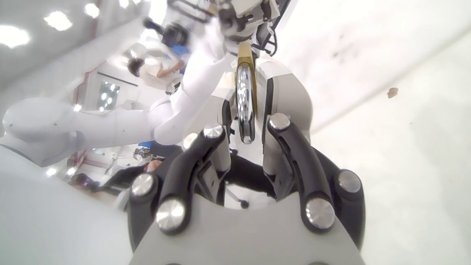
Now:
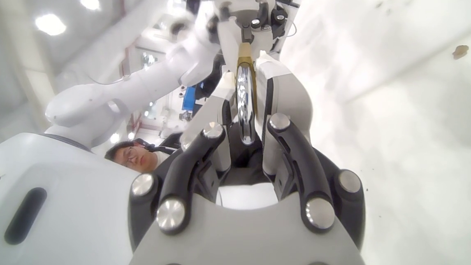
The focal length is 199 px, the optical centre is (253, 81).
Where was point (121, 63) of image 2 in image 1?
[77, 88]
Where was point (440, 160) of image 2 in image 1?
[382, 178]
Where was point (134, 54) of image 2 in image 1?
[94, 80]
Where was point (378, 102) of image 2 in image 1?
[334, 133]
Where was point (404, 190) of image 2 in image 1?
hidden
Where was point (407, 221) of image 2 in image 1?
hidden
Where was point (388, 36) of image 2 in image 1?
[342, 79]
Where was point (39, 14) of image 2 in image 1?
[1, 24]
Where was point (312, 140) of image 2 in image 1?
hidden
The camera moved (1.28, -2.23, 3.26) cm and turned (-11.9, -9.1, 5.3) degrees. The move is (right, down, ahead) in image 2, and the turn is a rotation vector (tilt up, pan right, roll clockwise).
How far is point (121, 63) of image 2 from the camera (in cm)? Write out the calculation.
In image 1: (77, 88)
Lens distortion: too large to triangulate
Estimated depth ≈ 433.1 cm
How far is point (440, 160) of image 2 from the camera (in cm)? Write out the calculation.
In image 1: (382, 178)
Lens distortion: too large to triangulate
Estimated depth ≈ 16.9 cm
